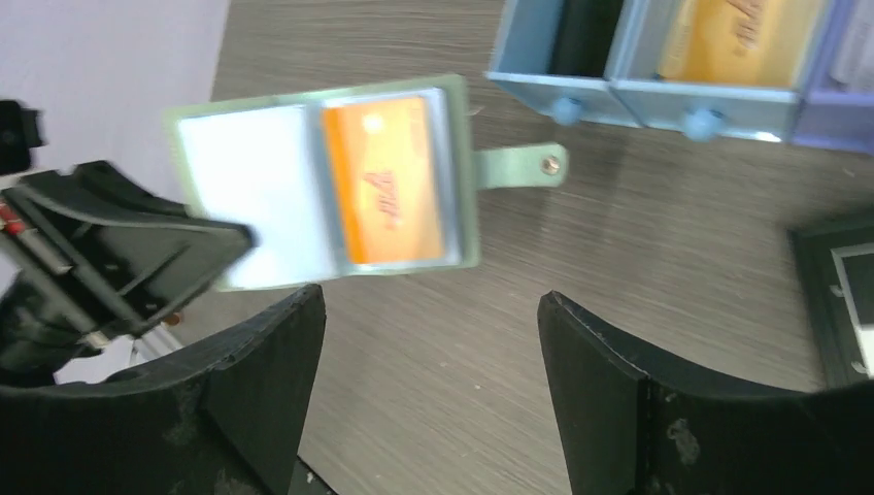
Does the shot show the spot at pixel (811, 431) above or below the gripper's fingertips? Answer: Below
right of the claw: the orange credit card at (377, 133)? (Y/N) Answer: N
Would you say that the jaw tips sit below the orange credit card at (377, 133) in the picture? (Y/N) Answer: Y
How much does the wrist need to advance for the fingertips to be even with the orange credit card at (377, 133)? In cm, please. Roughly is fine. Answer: Around 11 centimetres
